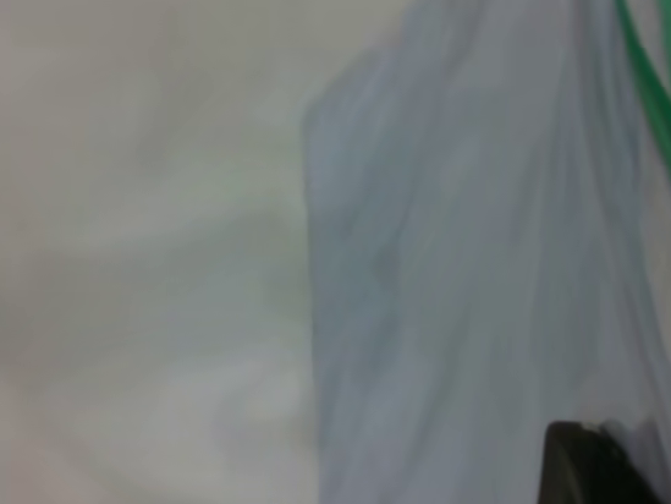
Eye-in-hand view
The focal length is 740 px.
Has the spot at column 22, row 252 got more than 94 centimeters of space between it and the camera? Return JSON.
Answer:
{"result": false}
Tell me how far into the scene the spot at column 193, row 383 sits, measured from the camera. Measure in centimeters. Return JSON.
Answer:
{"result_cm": 33.8}
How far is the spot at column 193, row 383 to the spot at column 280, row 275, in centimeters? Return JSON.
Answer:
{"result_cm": 6.5}
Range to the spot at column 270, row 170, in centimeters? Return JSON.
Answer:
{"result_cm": 39.1}
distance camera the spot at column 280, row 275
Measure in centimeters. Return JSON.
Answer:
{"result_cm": 35.7}
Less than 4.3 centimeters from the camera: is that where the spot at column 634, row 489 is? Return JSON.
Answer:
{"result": false}
